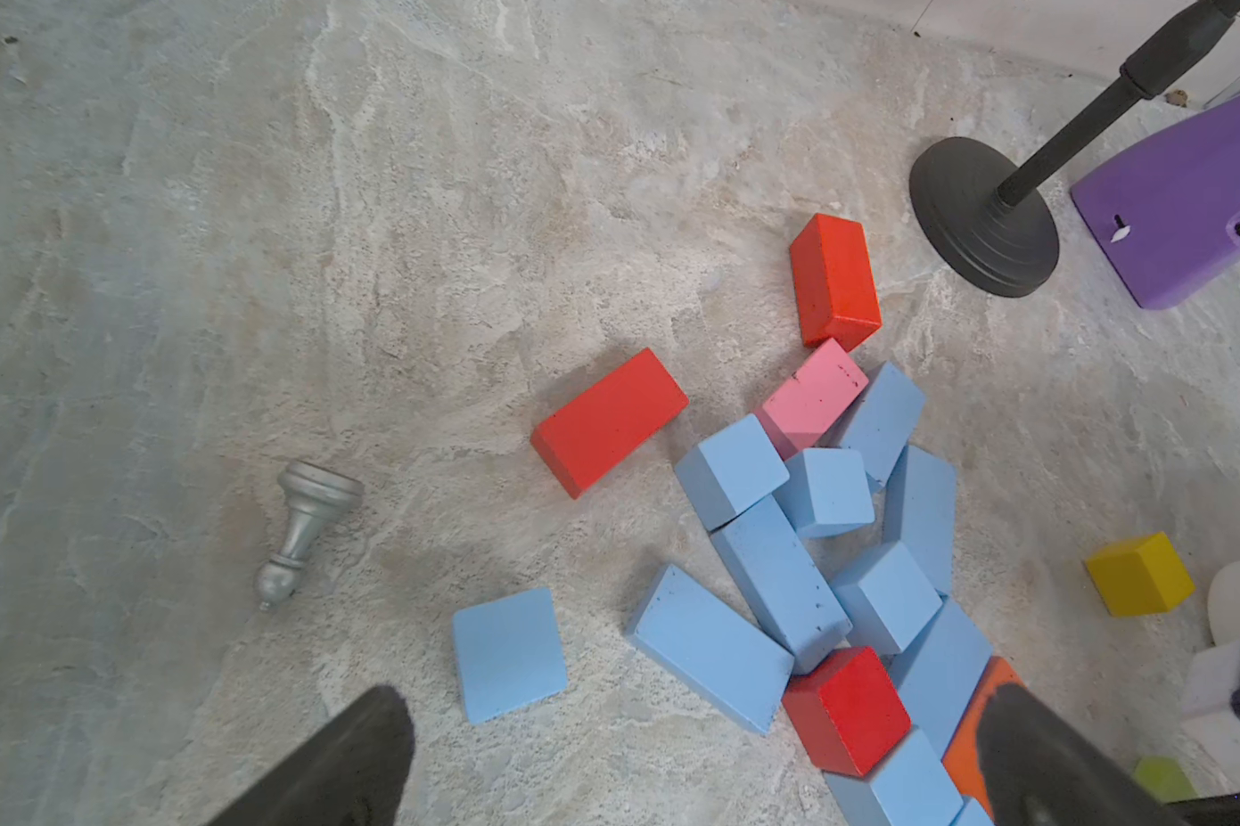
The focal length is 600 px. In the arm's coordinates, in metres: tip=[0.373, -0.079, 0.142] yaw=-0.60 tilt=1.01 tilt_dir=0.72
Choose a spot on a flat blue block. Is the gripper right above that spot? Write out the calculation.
Flat blue block: at (512, 651)
Spot straight below the gripper: (558, 709)
Gap right in the picture ≈ -0.020 m
Gap up in the picture ≈ 0.014 m
Picture right, in the arm's axes = (cos(yaw), sin(yaw)) = (cos(-0.60), sin(-0.60)) = (0.825, -0.565)
Picture up, in the arm's axes = (-sin(yaw), cos(yaw)) = (0.565, 0.825)
Move = gap right × picture right + gap up × picture up = -0.020 × (0.825, -0.565) + 0.014 × (0.565, 0.825) = (-0.009, 0.023) m
New position = tip + move = (0.373, -0.079) + (-0.009, 0.023) = (0.364, -0.056) m
Length of the move = √((-0.009)² + 0.023²) = 0.025 m
Lined up (within 0.02 m)? 0.025 ≥ 0.02, so no
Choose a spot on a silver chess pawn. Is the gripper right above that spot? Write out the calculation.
Silver chess pawn: at (301, 536)
Spot straight below the gripper: (558, 709)
Gap right in the picture ≈ -0.085 m
Gap up in the picture ≈ 0.043 m
Picture right, in the arm's axes = (cos(yaw), sin(yaw)) = (cos(-0.60), sin(-0.60)) = (0.825, -0.565)
Picture up, in the arm's axes = (-sin(yaw), cos(yaw)) = (0.565, 0.825)
Move = gap right × picture right + gap up × picture up = -0.085 × (0.825, -0.565) + 0.043 × (0.565, 0.825) = (-0.046, 0.083) m
New position = tip + move = (0.373, -0.079) + (-0.046, 0.083) = (0.327, 0.004) m
Length of the move = √((-0.046)² + 0.083²) = 0.095 m
Lined up (within 0.02 m)? 0.095 ≥ 0.02, so no
